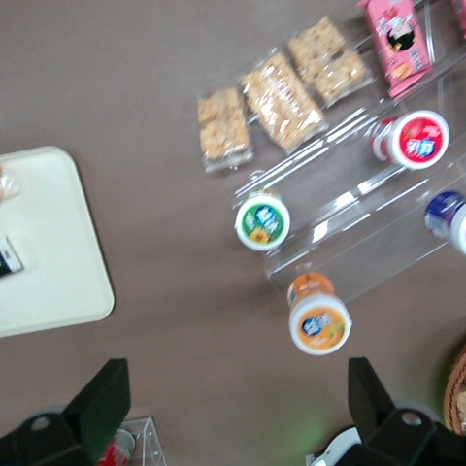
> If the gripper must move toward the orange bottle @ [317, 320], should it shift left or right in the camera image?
Right.
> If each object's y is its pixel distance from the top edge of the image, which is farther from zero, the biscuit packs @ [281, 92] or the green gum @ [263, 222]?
The green gum.
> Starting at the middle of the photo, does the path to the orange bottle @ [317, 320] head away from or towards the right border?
Towards.
